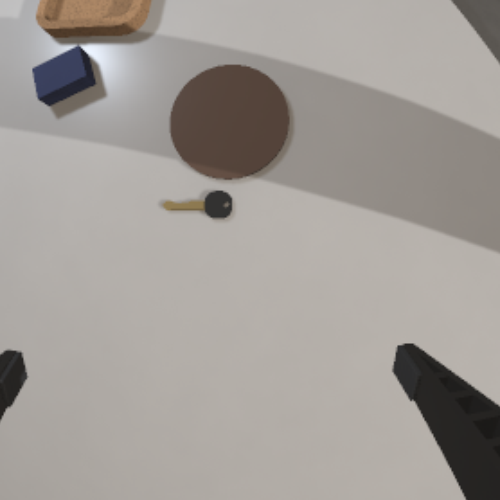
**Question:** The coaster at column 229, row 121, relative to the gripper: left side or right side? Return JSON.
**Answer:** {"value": "right"}

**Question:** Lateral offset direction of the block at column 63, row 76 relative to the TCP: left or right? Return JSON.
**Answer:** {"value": "left"}

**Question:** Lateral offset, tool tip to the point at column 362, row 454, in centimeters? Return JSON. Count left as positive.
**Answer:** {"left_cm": -10.8}

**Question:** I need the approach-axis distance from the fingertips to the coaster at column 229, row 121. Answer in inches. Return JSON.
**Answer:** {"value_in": 8.7}

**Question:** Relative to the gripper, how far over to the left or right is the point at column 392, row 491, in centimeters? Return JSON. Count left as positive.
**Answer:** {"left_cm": -13.3}

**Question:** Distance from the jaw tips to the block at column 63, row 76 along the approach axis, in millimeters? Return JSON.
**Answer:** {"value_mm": 249}

